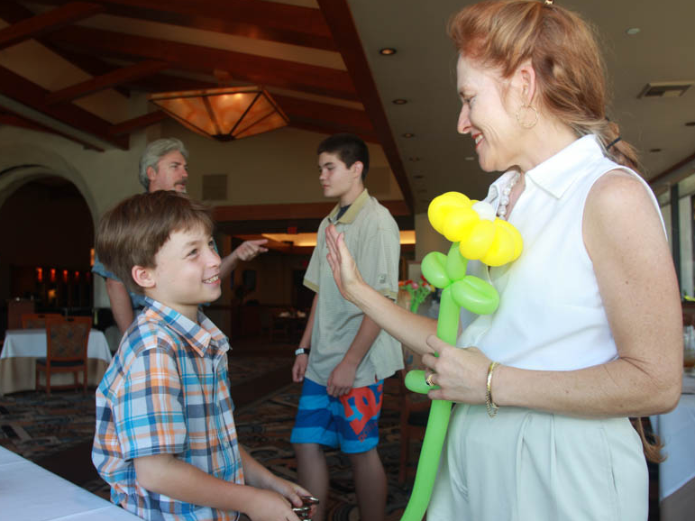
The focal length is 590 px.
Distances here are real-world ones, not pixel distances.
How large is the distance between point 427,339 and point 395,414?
4.40 m

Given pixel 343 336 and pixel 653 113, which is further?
pixel 653 113

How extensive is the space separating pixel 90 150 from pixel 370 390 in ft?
33.9

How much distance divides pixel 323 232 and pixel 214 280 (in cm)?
113

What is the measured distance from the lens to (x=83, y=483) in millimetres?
3357

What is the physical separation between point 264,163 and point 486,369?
1212 cm

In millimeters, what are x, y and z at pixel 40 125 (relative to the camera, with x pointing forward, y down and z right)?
(10335, -2355, -5370)

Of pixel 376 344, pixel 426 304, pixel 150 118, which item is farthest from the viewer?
pixel 150 118

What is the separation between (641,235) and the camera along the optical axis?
79 cm

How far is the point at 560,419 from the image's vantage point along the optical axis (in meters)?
0.88

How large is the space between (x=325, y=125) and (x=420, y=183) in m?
1.95

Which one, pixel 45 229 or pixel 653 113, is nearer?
pixel 653 113

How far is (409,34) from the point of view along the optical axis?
4.42 metres

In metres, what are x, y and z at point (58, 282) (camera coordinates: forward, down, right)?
(16.45, 0.61, -8.05)

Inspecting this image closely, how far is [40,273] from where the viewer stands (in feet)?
51.4

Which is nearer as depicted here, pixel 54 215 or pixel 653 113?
pixel 653 113

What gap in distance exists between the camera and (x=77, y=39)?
874cm

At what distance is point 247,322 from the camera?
623 inches

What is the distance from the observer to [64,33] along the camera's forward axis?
8.65 m

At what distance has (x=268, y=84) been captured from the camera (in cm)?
819

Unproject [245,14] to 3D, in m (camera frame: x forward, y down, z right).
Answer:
(5.95, -2.49, -1.03)

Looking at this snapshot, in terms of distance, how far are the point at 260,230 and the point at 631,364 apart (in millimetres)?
12190

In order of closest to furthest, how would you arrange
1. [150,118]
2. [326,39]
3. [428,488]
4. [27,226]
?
[428,488]
[326,39]
[150,118]
[27,226]
